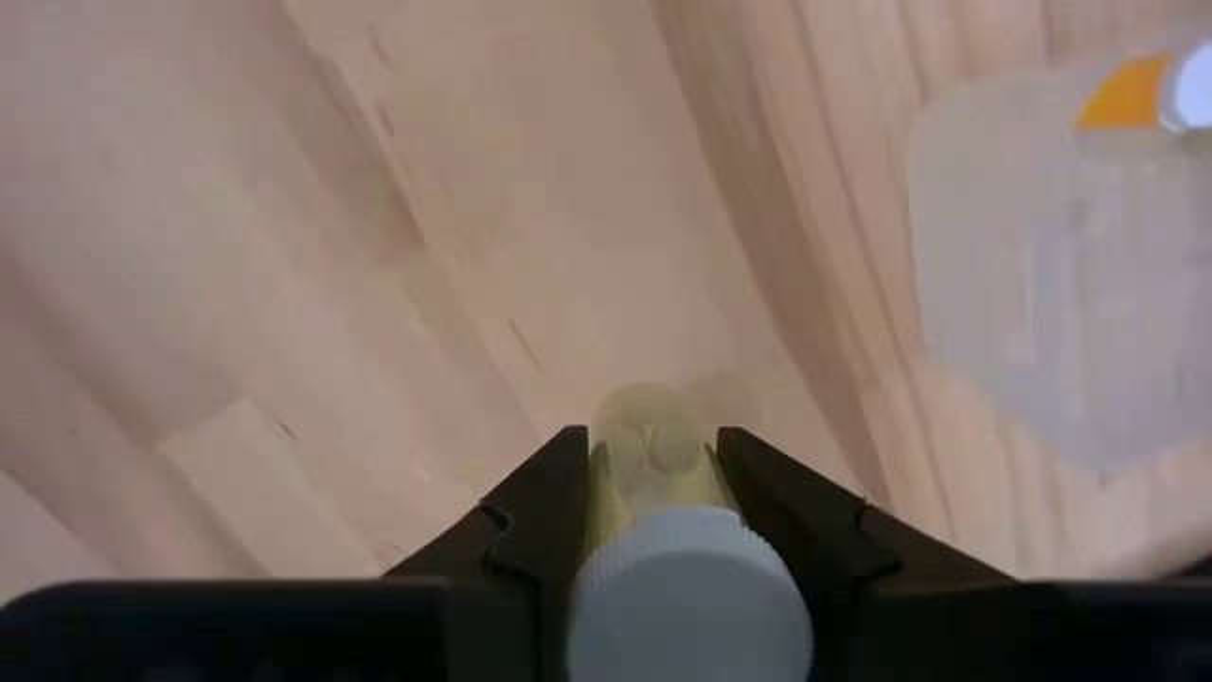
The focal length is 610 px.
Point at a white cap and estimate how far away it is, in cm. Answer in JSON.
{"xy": [688, 603], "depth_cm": 6.1}
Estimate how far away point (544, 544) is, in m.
0.064
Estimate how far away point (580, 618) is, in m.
0.061
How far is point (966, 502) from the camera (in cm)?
32.4
